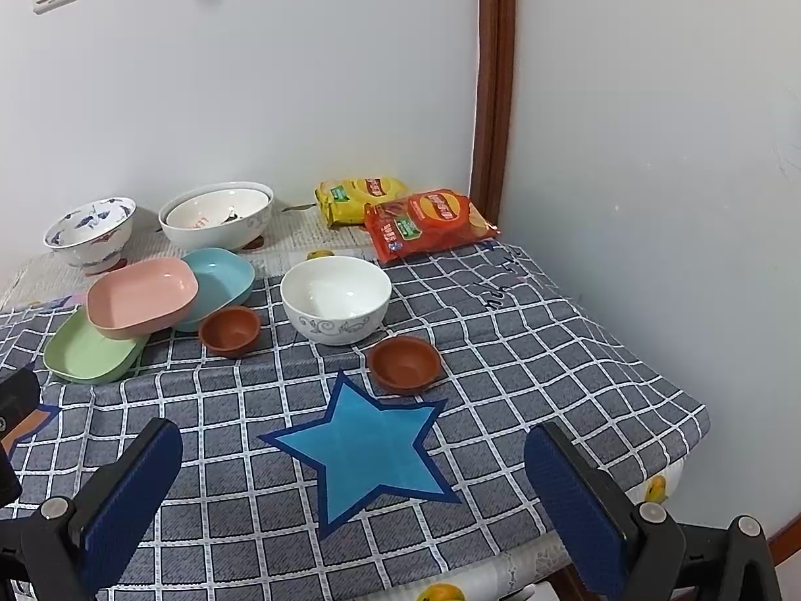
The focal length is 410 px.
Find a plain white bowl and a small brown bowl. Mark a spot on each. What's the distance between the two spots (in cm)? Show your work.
Plain white bowl: pixel (336, 300), depth ≈ 49.0 cm
Small brown bowl: pixel (405, 365), depth ≈ 41.6 cm
Difference in the image plane ≈ 10.1 cm
Depth difference = 49.0 − 41.6 = 7.4 cm
Straight-line distance = √(difference in the image plane² + depth difference²) = √(10.1² + 7.4²) = 12.5 cm
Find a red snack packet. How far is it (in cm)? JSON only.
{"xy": [442, 220], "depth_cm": 59.7}
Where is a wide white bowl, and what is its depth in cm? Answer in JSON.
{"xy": [73, 247], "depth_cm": 51.6}
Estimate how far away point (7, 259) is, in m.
0.64
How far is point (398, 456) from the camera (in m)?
0.34
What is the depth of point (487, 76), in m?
0.68
